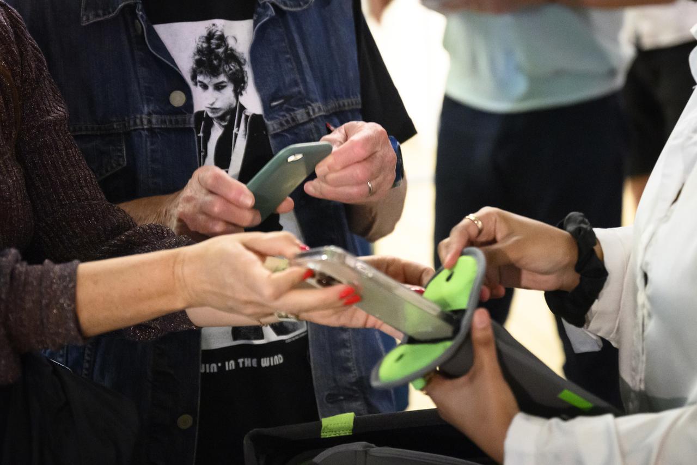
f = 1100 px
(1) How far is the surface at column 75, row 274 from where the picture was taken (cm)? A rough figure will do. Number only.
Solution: 96
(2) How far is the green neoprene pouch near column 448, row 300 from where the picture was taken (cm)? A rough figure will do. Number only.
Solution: 99
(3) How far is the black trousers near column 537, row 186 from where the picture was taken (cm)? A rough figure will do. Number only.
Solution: 168
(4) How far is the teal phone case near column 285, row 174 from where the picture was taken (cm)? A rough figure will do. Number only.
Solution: 113
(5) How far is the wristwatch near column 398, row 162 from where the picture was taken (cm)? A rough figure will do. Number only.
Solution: 126
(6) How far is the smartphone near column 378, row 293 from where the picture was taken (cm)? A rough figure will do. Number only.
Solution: 95
